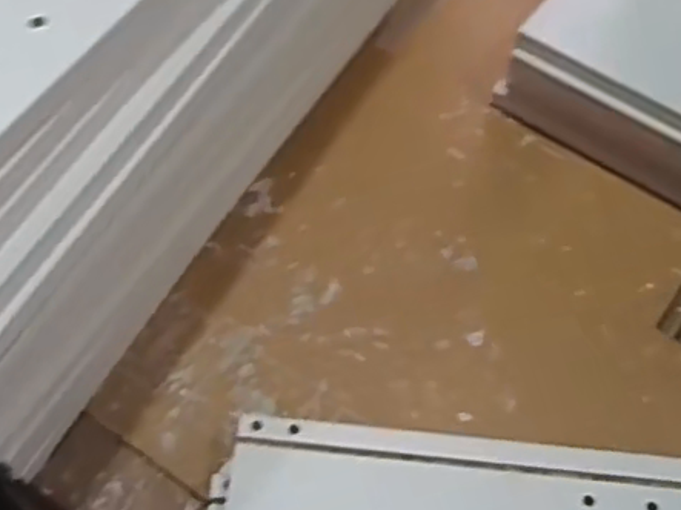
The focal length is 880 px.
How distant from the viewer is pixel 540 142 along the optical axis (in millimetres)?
614

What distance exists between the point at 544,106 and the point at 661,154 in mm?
83

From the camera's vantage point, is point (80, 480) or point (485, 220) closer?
point (80, 480)

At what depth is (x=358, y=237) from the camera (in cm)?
57.1

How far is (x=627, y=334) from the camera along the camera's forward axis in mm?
526

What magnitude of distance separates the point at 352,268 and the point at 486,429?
0.13m

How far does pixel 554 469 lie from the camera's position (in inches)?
17.74

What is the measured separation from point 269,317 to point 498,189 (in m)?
0.18

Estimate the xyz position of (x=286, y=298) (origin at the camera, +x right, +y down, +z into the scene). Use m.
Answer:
(-0.033, 0.029, 0.541)

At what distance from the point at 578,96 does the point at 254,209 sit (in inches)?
8.79

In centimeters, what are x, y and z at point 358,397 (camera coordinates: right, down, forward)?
(1.1, 8.4, 50.3)

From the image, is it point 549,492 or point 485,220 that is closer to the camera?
point 549,492

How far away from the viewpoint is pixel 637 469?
0.45 meters

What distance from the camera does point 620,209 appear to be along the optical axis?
0.58 m

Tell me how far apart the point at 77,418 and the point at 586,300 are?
1.023 ft

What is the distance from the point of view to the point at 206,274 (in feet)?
1.81

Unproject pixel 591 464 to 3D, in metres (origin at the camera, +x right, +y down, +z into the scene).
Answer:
(0.131, 0.111, 0.452)

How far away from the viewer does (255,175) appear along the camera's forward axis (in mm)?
586

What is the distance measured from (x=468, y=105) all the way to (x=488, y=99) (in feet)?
0.05

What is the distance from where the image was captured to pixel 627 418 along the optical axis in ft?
1.61
